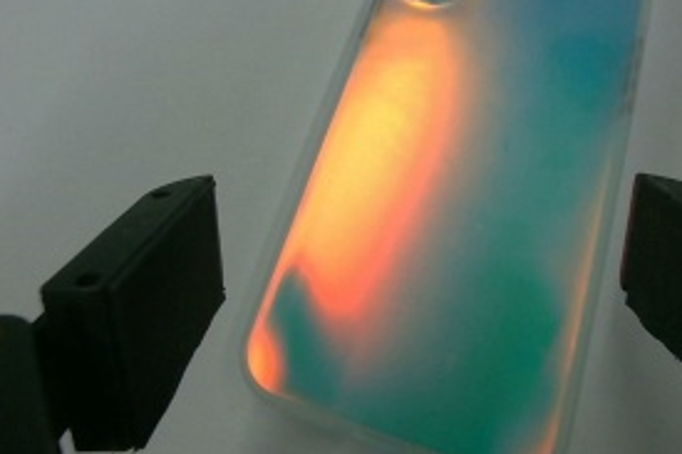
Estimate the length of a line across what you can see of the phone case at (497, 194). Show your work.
Real size ≈ 7.9 cm
Edge pixels: (317, 159), (609, 216)
Size in pixels = √((609 − 317)² + (216 − 159)²) = 298 px
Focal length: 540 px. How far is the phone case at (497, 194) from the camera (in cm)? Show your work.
Depth = focal length × real size ÷ size in pixels = 540 × 7.9 ÷ 298 = 14.3 cm
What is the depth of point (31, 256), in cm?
14.8
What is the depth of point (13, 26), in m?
0.18
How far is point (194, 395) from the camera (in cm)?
13.2
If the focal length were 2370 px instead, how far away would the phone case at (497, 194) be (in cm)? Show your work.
Depth = focal length × real size ÷ size in pixels = 2370 × 7.9 ÷ 298 = 62.8 cm
